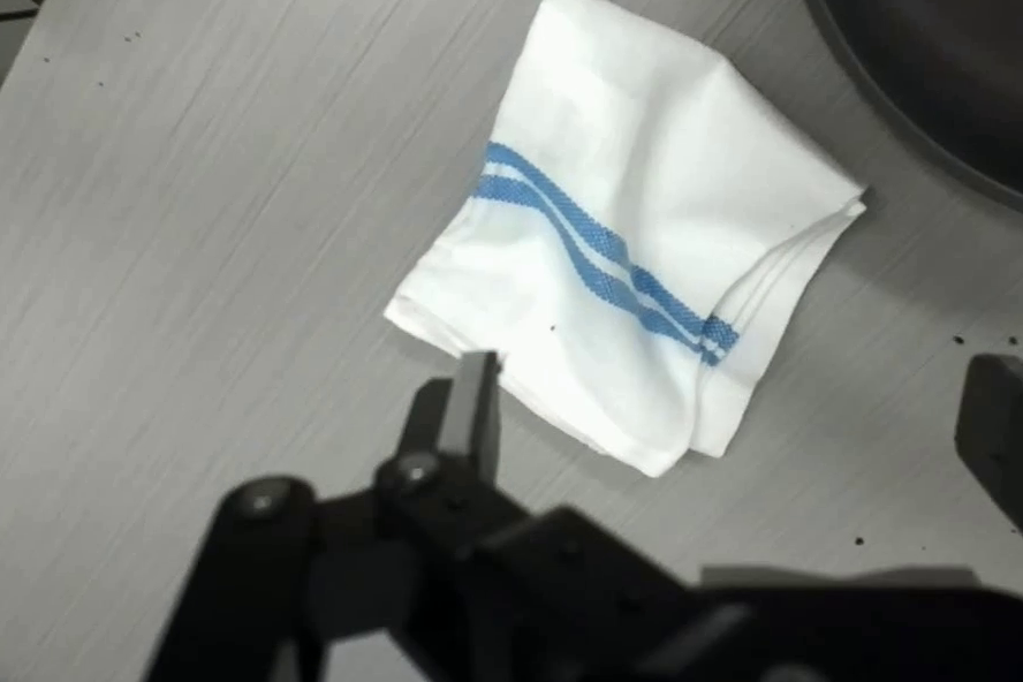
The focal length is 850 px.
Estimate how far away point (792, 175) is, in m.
0.337
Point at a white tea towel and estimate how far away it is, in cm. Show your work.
Position in the image: (620, 264)
Edge pixels: (529, 406), (727, 61)
Apparent size = sqrt((727 - 529)^2 + (406 - 61)^2) = 398 px
Actual size ≈ 17.3 cm
Distance = focal length * actual size / apparent size = 850 * 17.3 / 398 = 36.9 cm
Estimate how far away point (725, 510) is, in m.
0.412
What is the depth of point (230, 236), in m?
0.364
